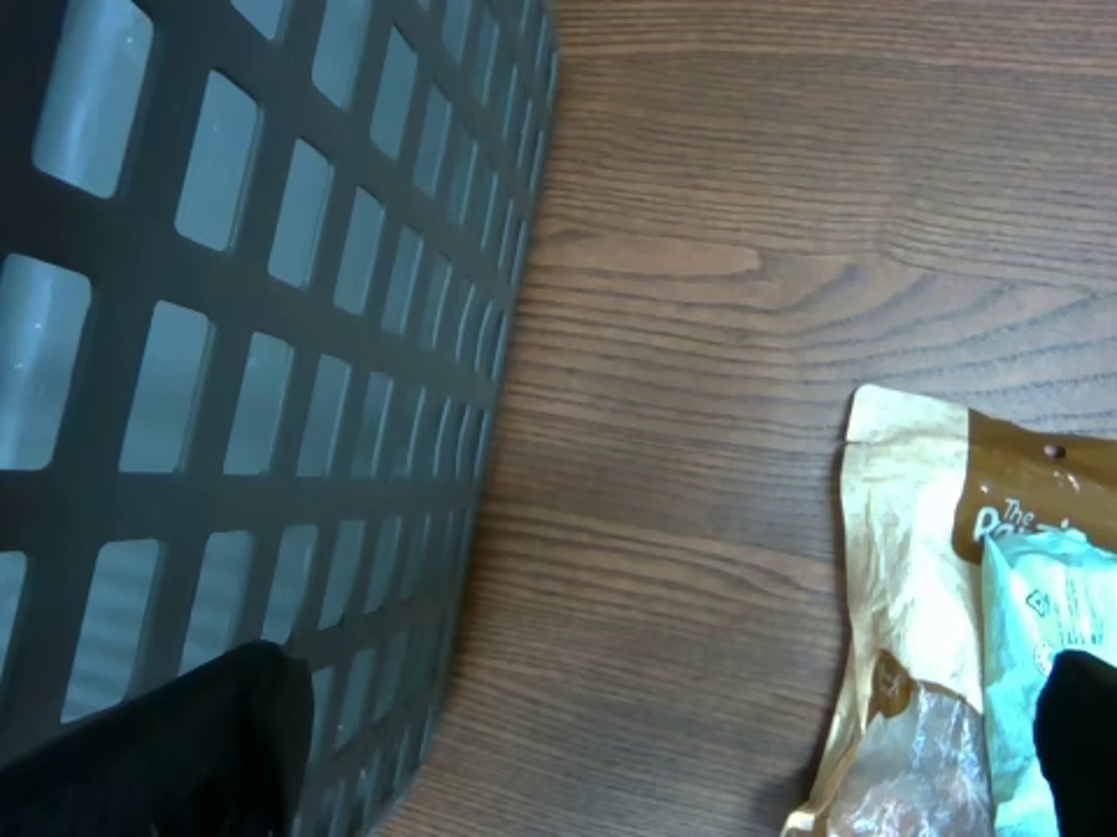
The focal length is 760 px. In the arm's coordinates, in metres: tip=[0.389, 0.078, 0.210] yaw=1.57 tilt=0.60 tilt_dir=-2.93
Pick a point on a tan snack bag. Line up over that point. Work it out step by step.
Tan snack bag: pixel (959, 477)
Where the gripper would land: (730, 570)
Offset right in the image ~ 0.084 m
Offset up in the image ~ 0.036 m
Image right, in the arm's axes = (cos(yaw), sin(yaw)) = (cos(1.57), sin(1.57)) = (0.001, 1.000)
Image up, in the arm's axes = (-sin(yaw), cos(yaw)) = (-1.000, 0.001)
Move = offset right * image right + offset up * image up = 0.084 * (0.001, 1.000) + 0.036 * (-1.000, 0.001) = (-0.036, 0.084) m
New position = tip + move = (0.389, 0.078) + (-0.036, 0.084) = (0.353, 0.162) m
Length of the move = sqrt((-0.036)**2 + 0.084**2) = 0.091 m
Lined up before moving (within 0.02 m)? 0.091 >= 0.02, so no
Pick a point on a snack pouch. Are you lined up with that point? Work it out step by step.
Snack pouch: pixel (1078, 596)
Where the gripper would land: (730, 570)
Offset right in the image ~ 0.116 m
Offset up in the image ~ -0.004 m
Image right, in the arm's axes = (cos(yaw), sin(yaw)) = (cos(1.57), sin(1.57)) = (0.001, 1.000)
Image up, in the arm's axes = (-sin(yaw), cos(yaw)) = (-1.000, 0.001)
Move = offset right * image right + offset up * image up = 0.116 * (0.001, 1.000) + (-0.004) * (-1.000, 0.001) = (0.004, 0.116) m
New position = tip + move = (0.389, 0.078) + (0.004, 0.116) = (0.393, 0.194) m
Length of the move = sqrt(0.004**2 + 0.116**2) = 0.116 m
Lined up (within 0.02 m)? 0.116 >= 0.02, so no
